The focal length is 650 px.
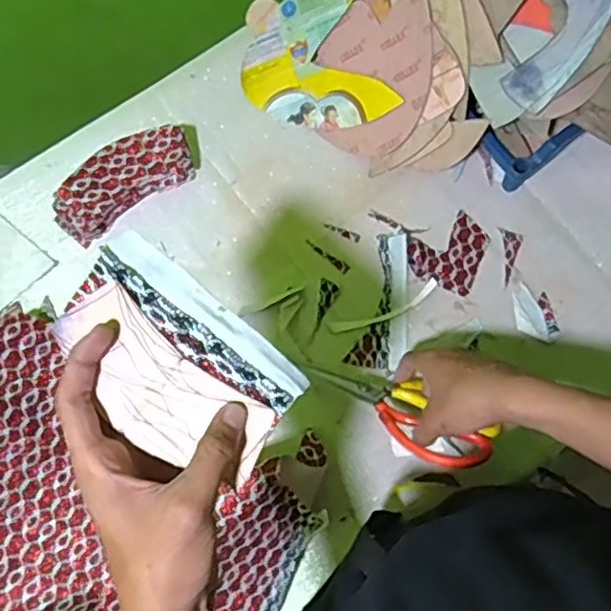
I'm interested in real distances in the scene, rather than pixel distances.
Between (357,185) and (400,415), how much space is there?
0.270 meters

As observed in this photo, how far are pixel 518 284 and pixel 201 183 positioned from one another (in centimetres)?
36.7

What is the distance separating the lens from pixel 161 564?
1.037 ft

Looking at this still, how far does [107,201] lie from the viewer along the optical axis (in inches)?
27.09

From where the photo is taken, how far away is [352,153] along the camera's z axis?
739mm

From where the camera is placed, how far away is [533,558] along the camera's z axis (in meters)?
0.350

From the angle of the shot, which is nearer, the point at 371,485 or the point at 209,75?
the point at 371,485

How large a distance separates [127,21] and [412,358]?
31.60 inches

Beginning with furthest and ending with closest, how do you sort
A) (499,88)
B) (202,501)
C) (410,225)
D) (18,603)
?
1. (410,225)
2. (499,88)
3. (18,603)
4. (202,501)

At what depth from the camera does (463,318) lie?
2.292ft

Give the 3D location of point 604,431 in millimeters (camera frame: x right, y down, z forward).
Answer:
(210, 88, 458)

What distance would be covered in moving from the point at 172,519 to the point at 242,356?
0.094 m

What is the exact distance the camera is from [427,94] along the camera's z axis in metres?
0.688

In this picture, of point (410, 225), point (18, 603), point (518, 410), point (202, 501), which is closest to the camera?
point (202, 501)

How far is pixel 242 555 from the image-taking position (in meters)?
0.583

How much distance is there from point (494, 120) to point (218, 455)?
1.612ft

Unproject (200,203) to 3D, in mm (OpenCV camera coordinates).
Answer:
(-116, -113, 727)

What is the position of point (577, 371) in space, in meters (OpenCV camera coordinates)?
(0.286, 0.070, 0.688)

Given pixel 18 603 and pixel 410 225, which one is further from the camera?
pixel 410 225

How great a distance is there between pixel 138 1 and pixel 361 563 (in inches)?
37.53

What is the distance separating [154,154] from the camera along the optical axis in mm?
699

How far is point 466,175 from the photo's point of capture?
2.433ft

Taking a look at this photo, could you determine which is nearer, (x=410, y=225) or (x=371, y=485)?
(x=371, y=485)
